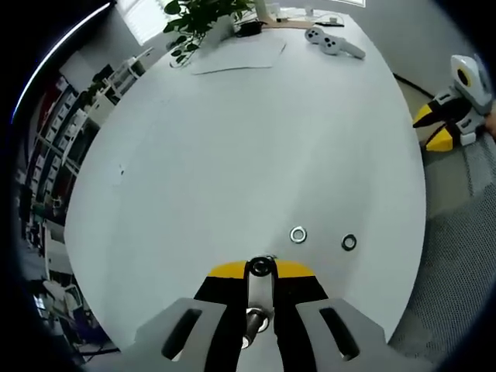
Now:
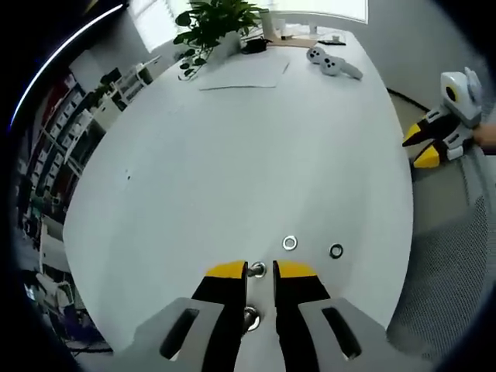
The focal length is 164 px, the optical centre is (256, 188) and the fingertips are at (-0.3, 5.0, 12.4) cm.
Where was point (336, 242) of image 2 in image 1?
[349, 232]
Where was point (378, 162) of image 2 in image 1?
[387, 144]
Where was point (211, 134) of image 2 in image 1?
[206, 119]
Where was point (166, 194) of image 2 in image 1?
[161, 187]
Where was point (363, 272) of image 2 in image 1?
[376, 264]
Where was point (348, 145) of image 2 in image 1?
[355, 125]
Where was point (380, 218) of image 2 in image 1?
[392, 206]
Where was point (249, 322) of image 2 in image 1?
[257, 324]
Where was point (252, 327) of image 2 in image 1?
[261, 328]
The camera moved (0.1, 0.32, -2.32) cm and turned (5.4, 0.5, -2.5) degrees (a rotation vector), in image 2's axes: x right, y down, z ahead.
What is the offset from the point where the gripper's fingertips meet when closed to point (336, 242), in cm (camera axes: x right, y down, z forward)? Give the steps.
In image 1: (349, 232)
Lens distortion: large, but it has little effect on this depth
Corrected for the turn = (349, 232) rotated by (-5.4, -0.5, 2.5) degrees = (348, 253)
Disparity in x = 348 − 336 = 12 px
Pixels from centre = 348 − 256 = 92 px
Depth = (focal length × move right − pixels from centre × move ahead) / disparity = (164 × 0.1 − 92 × (-2.32)) / 12 = (16.4 − (-213.44)) / 12 = 229.84 / 12 = 19.2 cm
Right of the camera ≈ 10.7 cm
Down from the camera ≈ 7.2 cm
Offset = (right, down, depth) − fingertips = (10.7, 7.2, 19.2) − (-0.3, 5.0, 12.4) = (11.0, 2.2, 6.8) cm
Between the fingers? no
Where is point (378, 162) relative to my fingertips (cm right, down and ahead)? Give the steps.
In image 1: (387, 144)
Lens distortion: too large to triangulate
Depth by eye ≈ 22.0 cm
Right of the camera ≈ 20.8 cm
Down from the camera ≈ -4.5 cm
Offset = (right, down, depth) − fingertips = (20.8, -4.5, 22.0) − (-0.3, 5.0, 12.4) = (21.1, -9.5, 9.6) cm
Between the fingers? no
